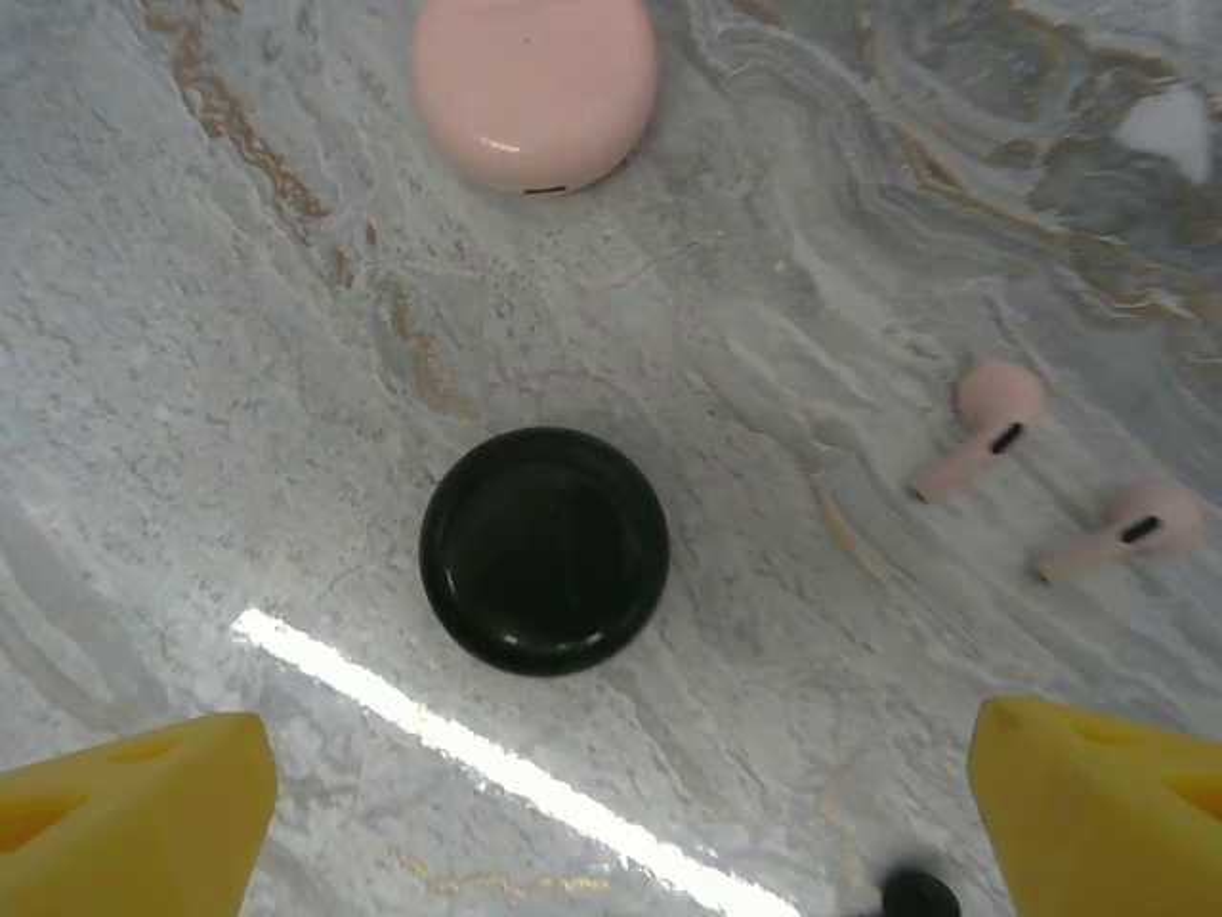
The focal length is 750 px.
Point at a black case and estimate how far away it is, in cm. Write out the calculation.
Position in the image: (545, 547)
Edges: (456, 463), (632, 639)
Size in pixels = sqrt((632 - 456)**2 + (639 - 463)**2) = 249 px
True size ~ 4.8 cm
Depth = focal length * true size / size in pixels = 750 * 4.8 / 249 = 14.5 cm
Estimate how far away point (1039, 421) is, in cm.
15.9
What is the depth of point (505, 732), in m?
0.160
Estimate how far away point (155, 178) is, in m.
0.162
